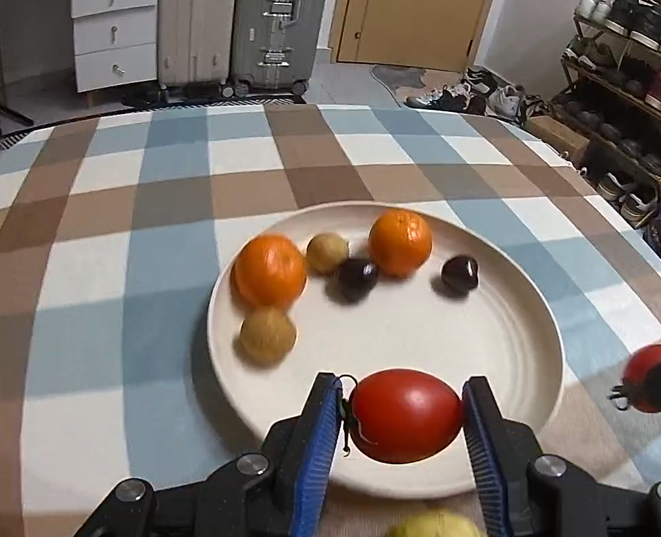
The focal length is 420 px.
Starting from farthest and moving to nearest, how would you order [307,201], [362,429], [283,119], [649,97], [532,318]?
[649,97]
[283,119]
[307,201]
[532,318]
[362,429]

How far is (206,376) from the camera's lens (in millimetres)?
237

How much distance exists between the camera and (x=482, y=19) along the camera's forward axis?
2.49 metres

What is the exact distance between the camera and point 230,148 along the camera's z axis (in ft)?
1.42

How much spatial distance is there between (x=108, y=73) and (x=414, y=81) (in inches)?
73.19

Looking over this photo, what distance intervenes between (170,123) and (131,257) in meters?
0.24

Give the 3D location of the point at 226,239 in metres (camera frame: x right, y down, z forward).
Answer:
(-0.084, -0.023, 0.326)

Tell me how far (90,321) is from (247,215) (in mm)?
161

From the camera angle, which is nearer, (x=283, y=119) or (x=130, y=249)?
(x=130, y=249)

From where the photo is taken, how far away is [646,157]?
133.9cm

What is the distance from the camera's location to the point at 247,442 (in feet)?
0.69

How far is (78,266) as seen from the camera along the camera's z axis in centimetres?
28.5

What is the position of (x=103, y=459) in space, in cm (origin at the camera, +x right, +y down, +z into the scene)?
(-13.1, 10.2, 18.8)

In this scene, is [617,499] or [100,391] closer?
[617,499]

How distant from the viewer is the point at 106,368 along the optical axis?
0.23m

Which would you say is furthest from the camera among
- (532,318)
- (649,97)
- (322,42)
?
(322,42)

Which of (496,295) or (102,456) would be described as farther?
(496,295)

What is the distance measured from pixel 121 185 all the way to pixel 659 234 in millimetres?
1178

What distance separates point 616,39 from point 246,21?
1.77 m

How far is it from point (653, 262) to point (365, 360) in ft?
1.28

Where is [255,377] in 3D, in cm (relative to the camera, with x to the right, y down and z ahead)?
(-4.5, 6.2, 23.3)

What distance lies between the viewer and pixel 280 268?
0.25 metres

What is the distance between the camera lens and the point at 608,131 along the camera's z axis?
149.3 centimetres
